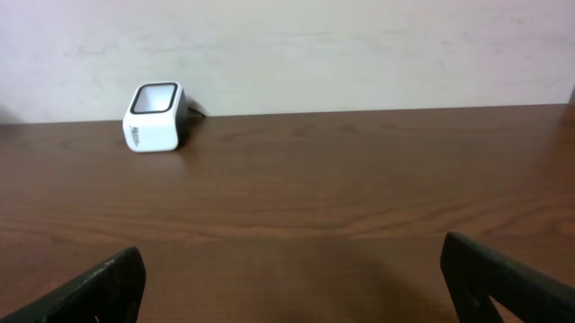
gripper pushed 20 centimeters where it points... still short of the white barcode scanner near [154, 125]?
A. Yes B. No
A
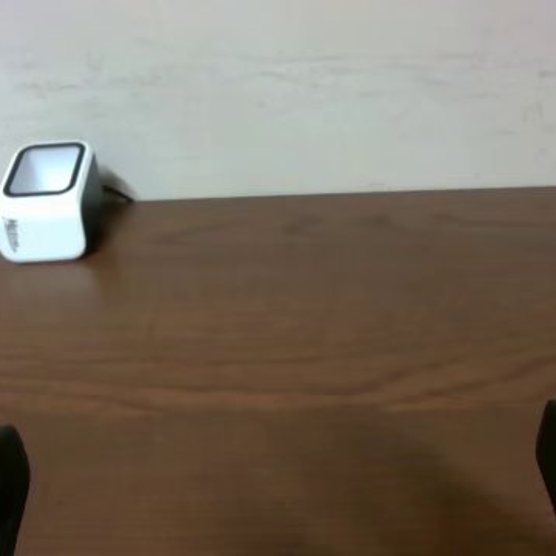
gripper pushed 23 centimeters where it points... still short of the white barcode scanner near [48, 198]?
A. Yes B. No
A
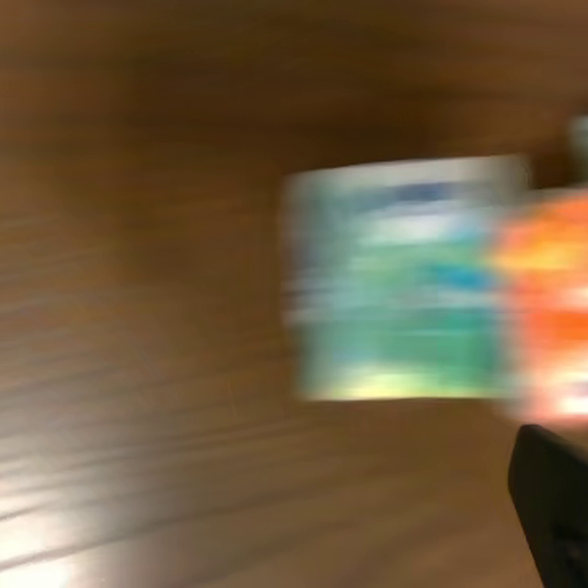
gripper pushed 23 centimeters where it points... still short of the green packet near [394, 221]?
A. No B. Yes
A
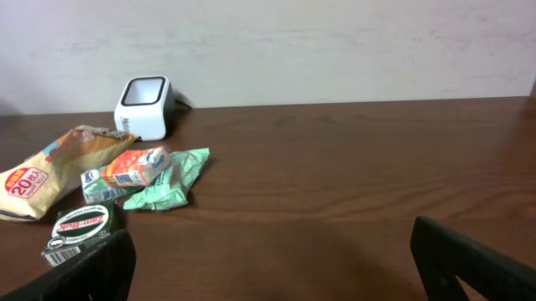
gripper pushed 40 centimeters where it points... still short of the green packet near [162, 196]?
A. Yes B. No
B
